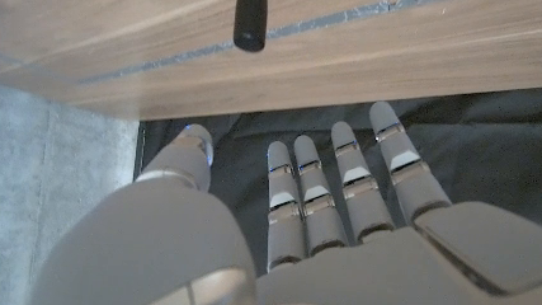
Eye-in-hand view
How far away from the viewer does the point at (12, 191) sit?
Answer:
Roughly 74.0 centimeters.
From the point at (171, 115), how far is the point at (12, 191)?
Answer:
About 41.8 centimeters, straight-line.
Work out how far the point at (444, 164) is from the camera's viewpoint.
Answer:
It's roughly 47.2 centimeters from the lens.
